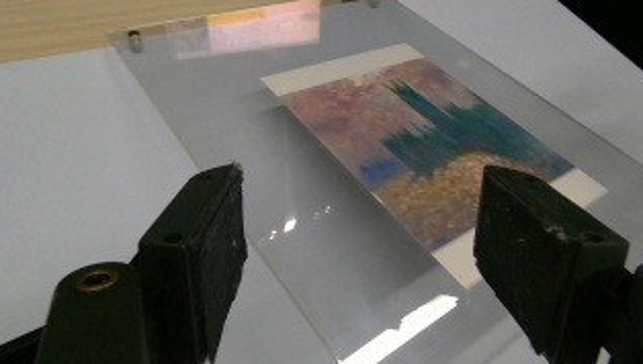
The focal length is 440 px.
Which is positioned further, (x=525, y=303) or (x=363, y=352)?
(x=363, y=352)

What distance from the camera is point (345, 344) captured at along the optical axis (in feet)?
0.734

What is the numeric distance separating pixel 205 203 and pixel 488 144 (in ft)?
1.017

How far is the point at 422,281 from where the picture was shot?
25.8cm

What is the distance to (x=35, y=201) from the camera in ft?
0.755

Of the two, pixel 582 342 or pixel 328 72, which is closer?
pixel 582 342

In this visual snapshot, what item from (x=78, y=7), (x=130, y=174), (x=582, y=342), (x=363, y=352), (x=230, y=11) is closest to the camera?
(x=582, y=342)

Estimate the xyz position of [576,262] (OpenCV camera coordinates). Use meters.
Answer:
(0.042, 0.013, 0.072)

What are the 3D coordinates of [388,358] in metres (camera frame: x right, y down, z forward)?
(0.034, 0.091, 0.224)

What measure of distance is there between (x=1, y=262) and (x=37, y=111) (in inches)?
3.85

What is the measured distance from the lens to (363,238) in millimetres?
266

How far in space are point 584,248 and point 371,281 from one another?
18.5 cm

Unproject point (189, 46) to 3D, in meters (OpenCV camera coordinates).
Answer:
(-0.096, -0.099, 0.328)

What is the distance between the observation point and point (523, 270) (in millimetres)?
86

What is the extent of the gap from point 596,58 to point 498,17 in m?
0.121

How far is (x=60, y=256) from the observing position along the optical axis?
0.216 metres

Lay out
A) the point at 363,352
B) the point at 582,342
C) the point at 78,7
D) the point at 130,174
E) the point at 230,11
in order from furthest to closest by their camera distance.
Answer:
1. the point at 230,11
2. the point at 78,7
3. the point at 130,174
4. the point at 363,352
5. the point at 582,342

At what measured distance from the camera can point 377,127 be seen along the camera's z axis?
12.93 inches

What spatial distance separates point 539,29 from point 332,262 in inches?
15.90

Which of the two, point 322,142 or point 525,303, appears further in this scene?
point 322,142

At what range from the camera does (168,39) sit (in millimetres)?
327

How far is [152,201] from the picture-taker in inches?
9.71

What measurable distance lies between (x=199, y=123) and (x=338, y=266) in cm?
12.8
